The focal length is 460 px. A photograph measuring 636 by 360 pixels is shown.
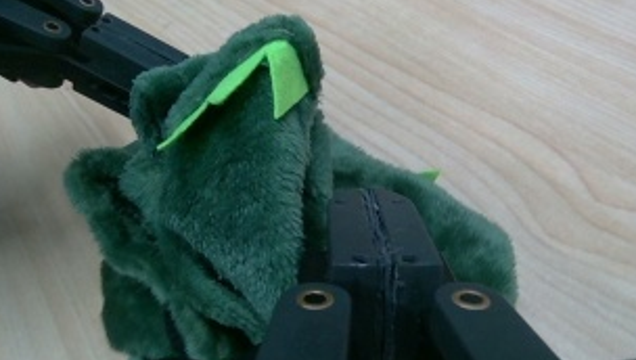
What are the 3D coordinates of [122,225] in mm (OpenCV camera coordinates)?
(-50, 12, 117)

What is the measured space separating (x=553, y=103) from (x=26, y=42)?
0.681ft

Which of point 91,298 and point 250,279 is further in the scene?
point 91,298

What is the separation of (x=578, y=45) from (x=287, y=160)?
197mm

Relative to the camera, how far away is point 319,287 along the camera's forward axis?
0.073 meters

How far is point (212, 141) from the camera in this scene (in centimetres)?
10.5

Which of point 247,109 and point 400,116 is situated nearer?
point 247,109

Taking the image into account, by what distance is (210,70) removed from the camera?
10.6cm

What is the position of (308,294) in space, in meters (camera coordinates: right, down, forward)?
(-0.001, 0.018, 0.071)

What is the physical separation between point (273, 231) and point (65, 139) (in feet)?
0.773

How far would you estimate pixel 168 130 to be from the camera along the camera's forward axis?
11.1 centimetres

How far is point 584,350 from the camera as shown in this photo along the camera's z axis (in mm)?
143

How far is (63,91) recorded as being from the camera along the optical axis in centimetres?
31.0

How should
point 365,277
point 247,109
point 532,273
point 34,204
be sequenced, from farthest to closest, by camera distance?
point 34,204
point 532,273
point 247,109
point 365,277

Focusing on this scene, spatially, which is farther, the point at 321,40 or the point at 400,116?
the point at 321,40

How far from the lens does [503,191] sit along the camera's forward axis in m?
0.185

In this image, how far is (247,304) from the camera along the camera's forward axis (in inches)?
3.82

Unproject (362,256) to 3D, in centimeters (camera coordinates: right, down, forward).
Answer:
(0.8, 1.3, 7.9)

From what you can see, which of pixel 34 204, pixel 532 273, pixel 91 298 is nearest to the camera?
pixel 532 273

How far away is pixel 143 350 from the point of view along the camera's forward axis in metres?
0.128

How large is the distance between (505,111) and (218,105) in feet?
0.500

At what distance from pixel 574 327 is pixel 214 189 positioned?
0.419 ft

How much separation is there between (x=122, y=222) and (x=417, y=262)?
79mm
